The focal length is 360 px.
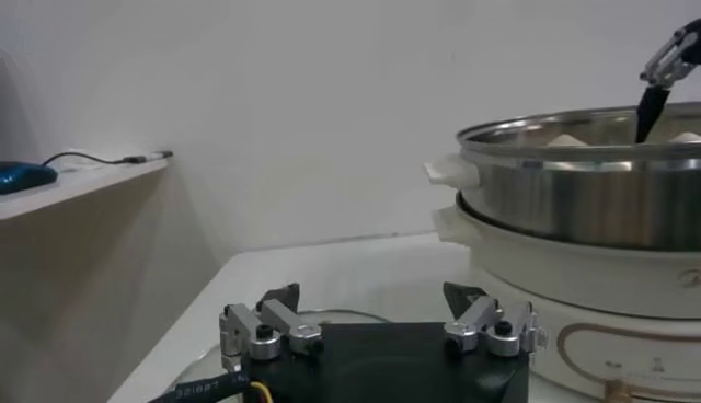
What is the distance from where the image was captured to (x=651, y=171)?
0.747 ft

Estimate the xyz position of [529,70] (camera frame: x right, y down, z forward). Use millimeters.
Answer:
(307, -235, 625)

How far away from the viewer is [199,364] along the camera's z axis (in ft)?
1.370

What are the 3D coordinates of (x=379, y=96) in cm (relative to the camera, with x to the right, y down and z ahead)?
(4.6, -19.5, 65.1)

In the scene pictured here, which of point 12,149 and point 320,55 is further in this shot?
point 12,149

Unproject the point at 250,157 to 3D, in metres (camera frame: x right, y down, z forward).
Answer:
(-0.200, -0.092, 0.693)

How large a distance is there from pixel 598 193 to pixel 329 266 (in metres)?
0.449

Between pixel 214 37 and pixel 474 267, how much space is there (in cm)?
58.3

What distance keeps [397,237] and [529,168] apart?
0.449 metres

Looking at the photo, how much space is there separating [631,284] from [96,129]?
848mm

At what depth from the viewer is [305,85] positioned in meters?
0.652

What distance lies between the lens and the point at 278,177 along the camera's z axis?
2.300ft

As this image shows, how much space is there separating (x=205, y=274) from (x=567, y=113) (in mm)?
718

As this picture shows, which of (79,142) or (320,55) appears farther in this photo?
(79,142)

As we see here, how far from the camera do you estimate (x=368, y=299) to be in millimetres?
508

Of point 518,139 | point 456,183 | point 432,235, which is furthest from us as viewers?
point 432,235

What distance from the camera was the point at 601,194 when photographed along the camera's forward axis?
0.804 feet

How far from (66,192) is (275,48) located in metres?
0.392

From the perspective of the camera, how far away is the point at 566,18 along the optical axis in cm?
59.9

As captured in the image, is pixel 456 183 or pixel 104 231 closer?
pixel 456 183

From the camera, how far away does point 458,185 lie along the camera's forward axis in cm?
34.2

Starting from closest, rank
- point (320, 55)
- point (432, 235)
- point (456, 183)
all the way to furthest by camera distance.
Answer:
point (456, 183), point (320, 55), point (432, 235)

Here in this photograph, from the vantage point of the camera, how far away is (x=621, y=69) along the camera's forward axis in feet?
2.021
